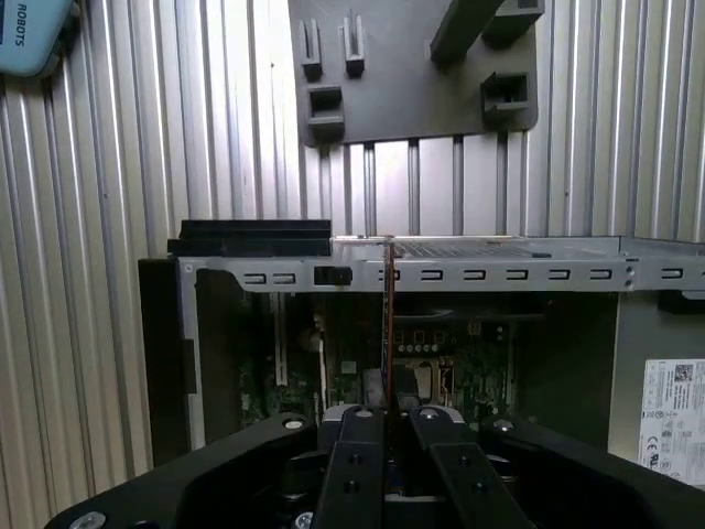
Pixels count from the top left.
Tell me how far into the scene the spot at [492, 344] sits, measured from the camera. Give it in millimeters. 394 millimeters
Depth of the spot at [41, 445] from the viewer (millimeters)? 414 millimeters
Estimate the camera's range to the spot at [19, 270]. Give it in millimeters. 392 millimeters
